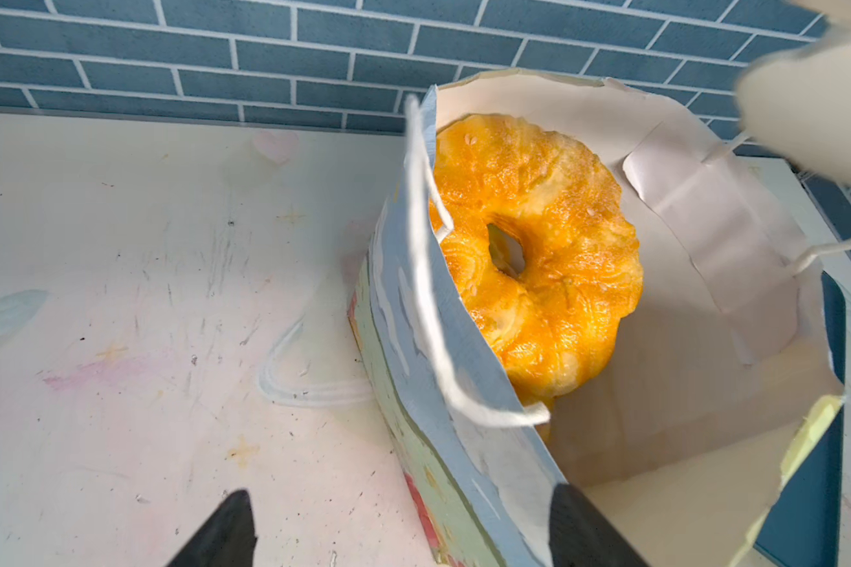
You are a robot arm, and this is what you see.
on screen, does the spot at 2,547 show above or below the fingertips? The spot at 2,547 appears below the fingertips in the image.
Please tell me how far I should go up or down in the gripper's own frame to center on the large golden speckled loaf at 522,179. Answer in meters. You'd move 0.025 m up.
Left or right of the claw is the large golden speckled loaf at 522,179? Right!
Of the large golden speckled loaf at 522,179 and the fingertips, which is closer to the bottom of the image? The fingertips are nearer the bottom of the image than the large golden speckled loaf at 522,179.
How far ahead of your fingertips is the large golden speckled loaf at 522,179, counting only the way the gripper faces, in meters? It's 0.135 m.
